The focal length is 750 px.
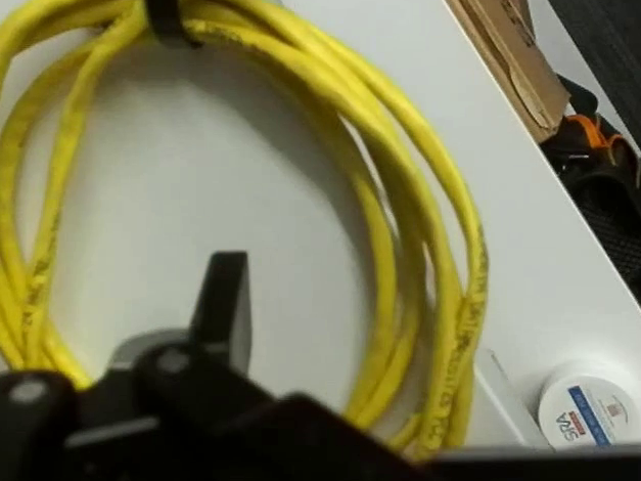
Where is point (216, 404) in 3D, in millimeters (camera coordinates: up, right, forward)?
(-22, -14, 102)

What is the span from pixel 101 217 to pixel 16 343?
0.04 metres

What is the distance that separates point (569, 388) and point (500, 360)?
48 millimetres

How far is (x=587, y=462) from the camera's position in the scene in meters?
0.09

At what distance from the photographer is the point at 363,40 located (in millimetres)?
492

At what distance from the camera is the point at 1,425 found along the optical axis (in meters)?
0.10

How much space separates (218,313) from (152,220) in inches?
2.97

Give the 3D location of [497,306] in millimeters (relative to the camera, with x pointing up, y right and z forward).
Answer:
(-45, 119, 502)

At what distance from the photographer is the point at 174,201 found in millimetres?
196

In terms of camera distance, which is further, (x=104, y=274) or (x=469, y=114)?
(x=469, y=114)

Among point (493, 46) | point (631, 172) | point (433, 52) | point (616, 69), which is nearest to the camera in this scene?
point (433, 52)

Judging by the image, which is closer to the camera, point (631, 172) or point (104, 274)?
point (104, 274)

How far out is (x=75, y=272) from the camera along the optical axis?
208mm

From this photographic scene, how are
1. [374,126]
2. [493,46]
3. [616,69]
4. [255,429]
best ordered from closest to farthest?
[255,429]
[374,126]
[493,46]
[616,69]

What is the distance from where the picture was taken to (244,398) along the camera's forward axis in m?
0.10

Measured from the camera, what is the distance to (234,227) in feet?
0.63

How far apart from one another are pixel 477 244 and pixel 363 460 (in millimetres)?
83

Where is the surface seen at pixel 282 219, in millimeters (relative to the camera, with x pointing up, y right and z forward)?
(5, -9, 188)

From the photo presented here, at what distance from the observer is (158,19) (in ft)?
0.54

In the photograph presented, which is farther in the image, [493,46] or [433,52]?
[493,46]

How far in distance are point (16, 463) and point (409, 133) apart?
4.05 inches

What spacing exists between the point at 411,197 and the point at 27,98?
0.331 feet

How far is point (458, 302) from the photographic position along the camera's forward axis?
6.30 inches
